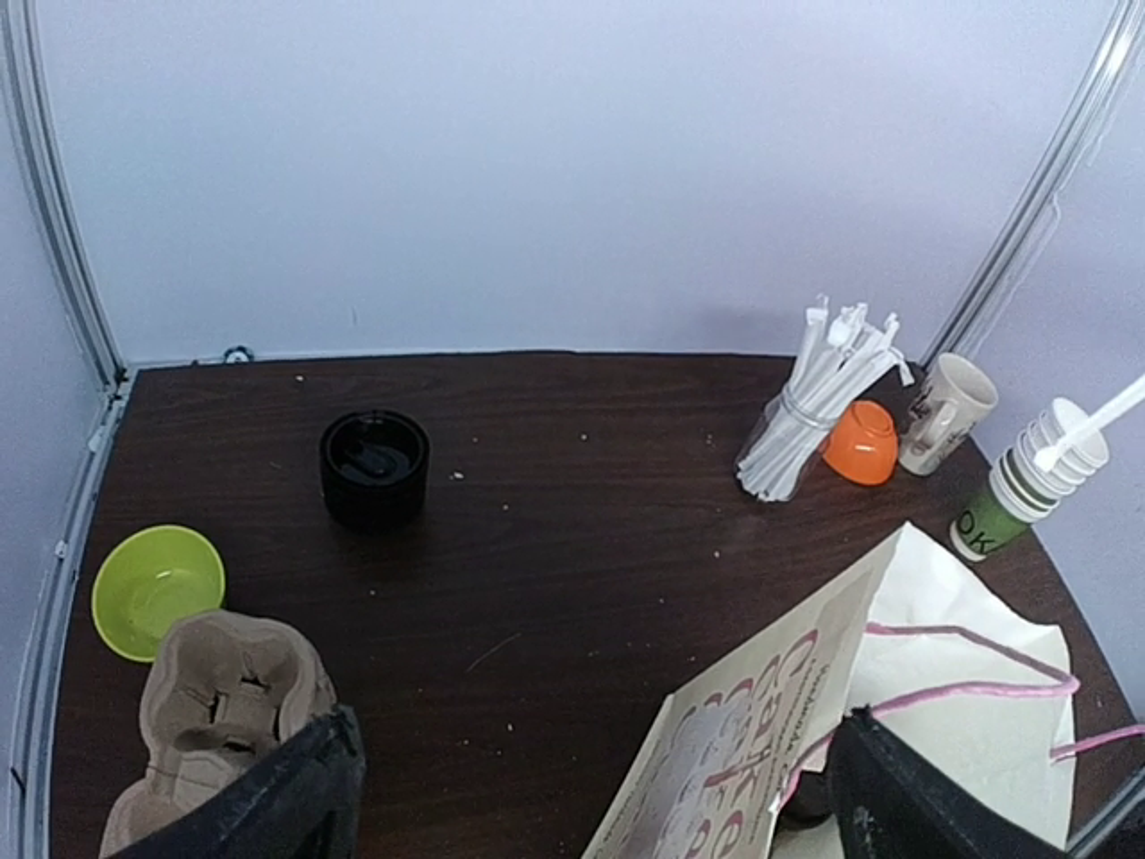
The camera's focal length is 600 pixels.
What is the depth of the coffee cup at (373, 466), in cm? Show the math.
Physical size ≈ 10.1 cm
Edges: (373, 410), (373, 532)
Apparent size = 532 − 410 = 122 px
Distance = focal length × physical size ÷ apparent size = 600 × 10.1 ÷ 122 = 49.7 cm
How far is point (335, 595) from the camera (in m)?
0.44
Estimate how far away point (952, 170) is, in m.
0.63
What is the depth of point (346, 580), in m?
0.45
